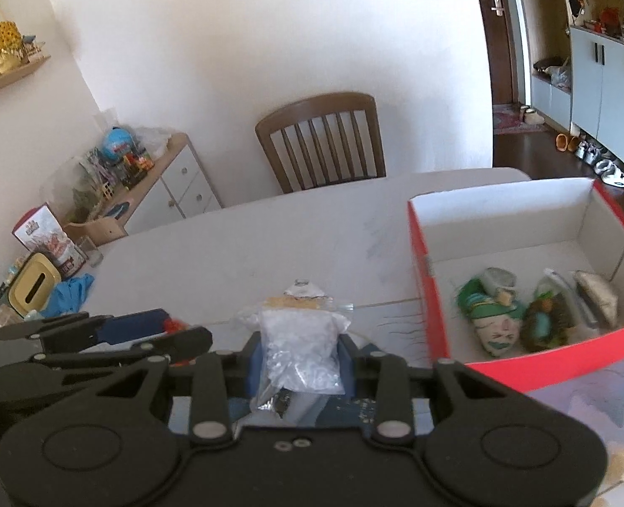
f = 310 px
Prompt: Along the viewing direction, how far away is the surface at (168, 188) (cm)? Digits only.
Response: 101.6

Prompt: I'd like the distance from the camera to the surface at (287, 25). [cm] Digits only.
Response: 89.2

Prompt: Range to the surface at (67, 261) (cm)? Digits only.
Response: 68.0

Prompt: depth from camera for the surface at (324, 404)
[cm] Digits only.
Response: 30.6

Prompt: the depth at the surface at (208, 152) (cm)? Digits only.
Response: 125.3

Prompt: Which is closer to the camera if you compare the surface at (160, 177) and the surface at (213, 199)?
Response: surface at (160, 177)

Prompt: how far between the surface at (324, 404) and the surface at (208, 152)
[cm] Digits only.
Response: 121.1

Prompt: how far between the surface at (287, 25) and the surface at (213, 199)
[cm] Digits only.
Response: 80.5

